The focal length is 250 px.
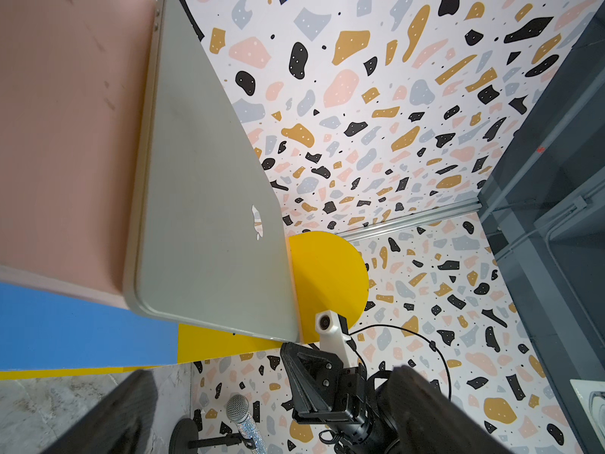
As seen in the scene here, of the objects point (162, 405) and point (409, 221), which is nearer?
point (162, 405)

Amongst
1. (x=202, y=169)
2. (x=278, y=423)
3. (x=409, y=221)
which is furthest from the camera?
(x=409, y=221)

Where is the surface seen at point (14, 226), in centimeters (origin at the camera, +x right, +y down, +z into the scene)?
(-7.9, 0.0, 6.1)

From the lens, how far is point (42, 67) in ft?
0.26

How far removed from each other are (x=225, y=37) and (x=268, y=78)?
76 millimetres

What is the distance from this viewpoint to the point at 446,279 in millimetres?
770

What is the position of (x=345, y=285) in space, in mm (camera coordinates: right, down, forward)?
(74, 98, 462)

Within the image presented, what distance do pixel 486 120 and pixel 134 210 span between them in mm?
653

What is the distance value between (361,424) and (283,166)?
422mm

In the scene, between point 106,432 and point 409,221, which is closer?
point 106,432

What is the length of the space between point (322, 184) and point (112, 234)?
1.776ft

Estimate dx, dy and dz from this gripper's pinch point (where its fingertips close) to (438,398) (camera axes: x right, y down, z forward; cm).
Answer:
(4.9, -0.7, -1.6)

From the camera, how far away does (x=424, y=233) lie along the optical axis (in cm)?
82.0

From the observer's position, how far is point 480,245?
2.576 feet

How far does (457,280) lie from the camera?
76.4 centimetres

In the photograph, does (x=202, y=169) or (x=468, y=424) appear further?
(x=202, y=169)

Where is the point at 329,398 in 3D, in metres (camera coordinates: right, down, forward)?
(0.029, 0.183, 0.290)

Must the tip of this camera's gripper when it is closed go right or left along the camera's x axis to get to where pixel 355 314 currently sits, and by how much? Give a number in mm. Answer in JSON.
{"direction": "right", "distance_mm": 96}

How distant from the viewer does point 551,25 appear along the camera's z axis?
42.1 cm

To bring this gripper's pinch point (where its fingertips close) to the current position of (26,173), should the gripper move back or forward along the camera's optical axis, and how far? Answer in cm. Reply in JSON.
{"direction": "back", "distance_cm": 2.6}

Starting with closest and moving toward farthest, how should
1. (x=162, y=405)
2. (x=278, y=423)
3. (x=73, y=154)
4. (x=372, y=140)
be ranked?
(x=73, y=154)
(x=372, y=140)
(x=162, y=405)
(x=278, y=423)

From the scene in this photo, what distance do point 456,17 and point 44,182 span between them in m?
0.49

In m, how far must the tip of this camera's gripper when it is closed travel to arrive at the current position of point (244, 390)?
0.78

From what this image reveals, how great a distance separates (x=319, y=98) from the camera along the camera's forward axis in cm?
42.5

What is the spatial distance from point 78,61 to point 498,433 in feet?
3.00

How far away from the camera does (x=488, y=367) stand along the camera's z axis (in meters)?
0.68

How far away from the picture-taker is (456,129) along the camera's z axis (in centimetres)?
55.9
